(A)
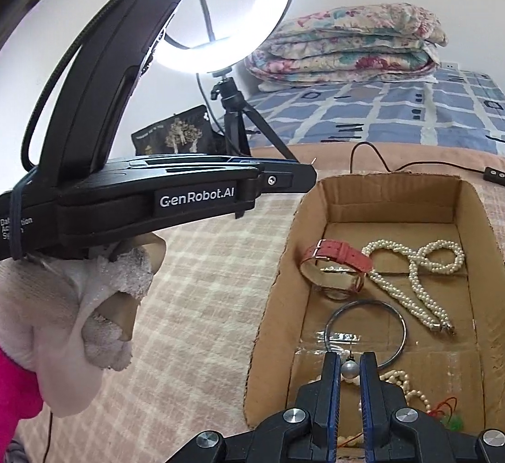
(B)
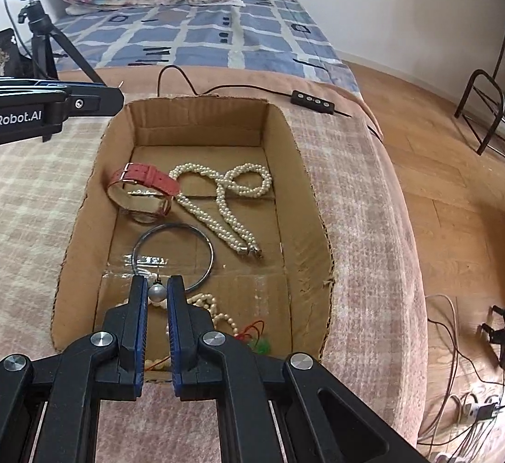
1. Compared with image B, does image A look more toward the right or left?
Left
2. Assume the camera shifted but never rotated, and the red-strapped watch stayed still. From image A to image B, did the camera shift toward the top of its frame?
No
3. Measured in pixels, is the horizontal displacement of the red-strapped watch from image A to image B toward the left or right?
Left
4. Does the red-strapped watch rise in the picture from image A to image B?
Yes
